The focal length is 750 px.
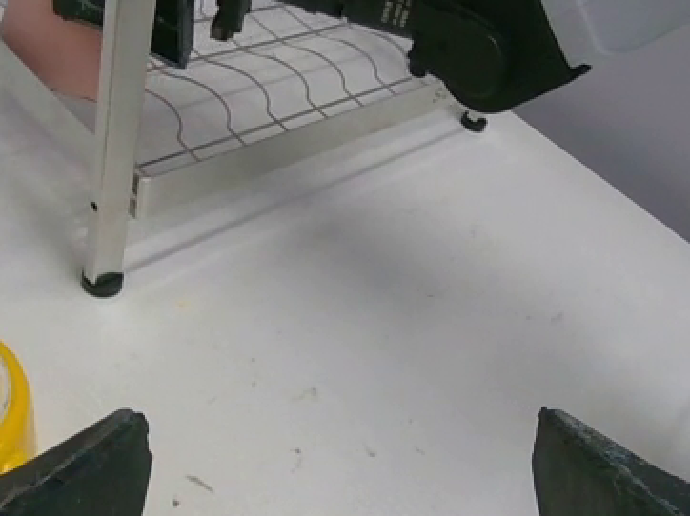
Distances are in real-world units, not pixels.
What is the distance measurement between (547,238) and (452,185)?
0.287 ft

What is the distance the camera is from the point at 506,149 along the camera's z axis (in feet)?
2.226

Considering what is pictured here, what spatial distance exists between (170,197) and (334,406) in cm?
15.0

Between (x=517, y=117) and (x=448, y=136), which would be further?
(x=517, y=117)

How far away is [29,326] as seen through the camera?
0.402 meters

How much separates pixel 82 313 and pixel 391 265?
21.1 cm

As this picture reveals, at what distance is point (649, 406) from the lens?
504 millimetres

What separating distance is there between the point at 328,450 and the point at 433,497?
2.51 inches

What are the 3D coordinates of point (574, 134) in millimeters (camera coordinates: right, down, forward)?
(223, -119, 742)

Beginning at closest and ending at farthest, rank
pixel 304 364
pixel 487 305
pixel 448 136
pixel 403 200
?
pixel 304 364
pixel 487 305
pixel 403 200
pixel 448 136

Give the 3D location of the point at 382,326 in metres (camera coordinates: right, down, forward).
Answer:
(0.024, 0.045, 0.482)

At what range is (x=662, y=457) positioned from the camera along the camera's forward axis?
0.474 m

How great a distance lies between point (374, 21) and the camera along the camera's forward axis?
41.3 centimetres

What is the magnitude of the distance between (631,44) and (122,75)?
0.228 metres

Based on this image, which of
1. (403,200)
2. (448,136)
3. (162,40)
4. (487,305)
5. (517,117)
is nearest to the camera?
(162,40)

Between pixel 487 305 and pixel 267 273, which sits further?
pixel 487 305

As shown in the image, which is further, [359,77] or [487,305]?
[359,77]

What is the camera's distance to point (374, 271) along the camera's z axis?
0.515m

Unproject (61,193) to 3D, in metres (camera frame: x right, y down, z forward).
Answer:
(-0.179, -0.040, 0.479)

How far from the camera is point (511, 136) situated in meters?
0.698

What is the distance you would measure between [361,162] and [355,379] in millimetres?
213

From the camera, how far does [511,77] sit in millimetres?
373

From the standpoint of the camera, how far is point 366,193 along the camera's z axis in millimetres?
574
